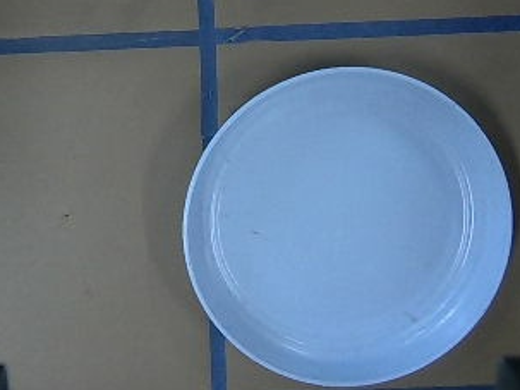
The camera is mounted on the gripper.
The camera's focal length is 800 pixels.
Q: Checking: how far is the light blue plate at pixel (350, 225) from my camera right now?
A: I'd say 49.9 centimetres.
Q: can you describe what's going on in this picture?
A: a shallow, round, light blue dish sits on a brown surface marked with strips of blue tape. the dish looks empty, and dark bits show at the bottom corners of the view.
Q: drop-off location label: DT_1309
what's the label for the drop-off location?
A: it's DT_1309
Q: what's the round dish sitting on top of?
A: it's sitting on a brown surface, covering part of a strip of blue tape.
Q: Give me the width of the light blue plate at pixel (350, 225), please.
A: Looks like 20.0 centimetres.
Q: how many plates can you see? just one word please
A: one
